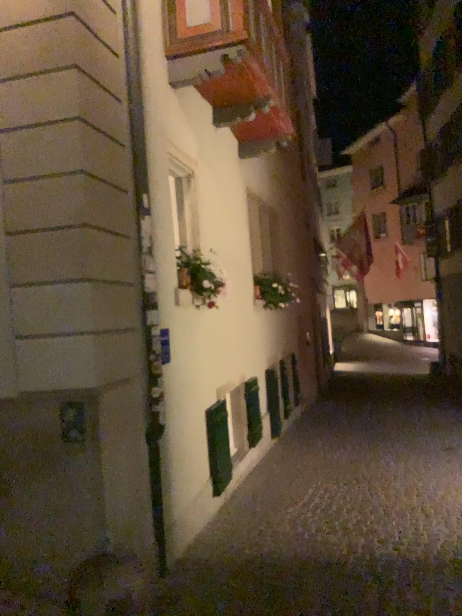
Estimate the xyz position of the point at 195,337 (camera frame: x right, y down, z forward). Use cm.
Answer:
(-33, 33, 484)

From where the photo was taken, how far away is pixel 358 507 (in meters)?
4.75

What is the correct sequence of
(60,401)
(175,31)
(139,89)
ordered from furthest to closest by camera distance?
(175,31) > (139,89) > (60,401)

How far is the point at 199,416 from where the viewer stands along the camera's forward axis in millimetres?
4926

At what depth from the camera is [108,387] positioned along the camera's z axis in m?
3.28

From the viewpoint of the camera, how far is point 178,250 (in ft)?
14.7

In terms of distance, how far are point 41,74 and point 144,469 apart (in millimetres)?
2502

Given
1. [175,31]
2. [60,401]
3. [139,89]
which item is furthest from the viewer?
[175,31]

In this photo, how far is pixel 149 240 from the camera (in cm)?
405

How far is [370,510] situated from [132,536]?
249 cm

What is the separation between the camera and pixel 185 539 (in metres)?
4.23

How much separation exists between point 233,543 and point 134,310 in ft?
6.76

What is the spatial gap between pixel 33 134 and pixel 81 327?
3.96 feet

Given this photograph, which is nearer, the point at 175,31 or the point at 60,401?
the point at 60,401

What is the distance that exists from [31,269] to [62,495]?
4.45 ft

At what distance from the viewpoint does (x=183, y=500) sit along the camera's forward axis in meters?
4.49

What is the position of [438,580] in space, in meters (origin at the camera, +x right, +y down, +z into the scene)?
(1.38, 1.85, 3.43)

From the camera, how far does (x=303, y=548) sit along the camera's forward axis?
3.96 meters

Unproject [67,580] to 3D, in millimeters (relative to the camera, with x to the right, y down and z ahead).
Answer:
(-948, 1625, 3018)

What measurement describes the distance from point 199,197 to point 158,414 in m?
2.18

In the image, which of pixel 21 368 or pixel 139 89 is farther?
pixel 139 89

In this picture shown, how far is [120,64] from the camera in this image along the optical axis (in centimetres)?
364
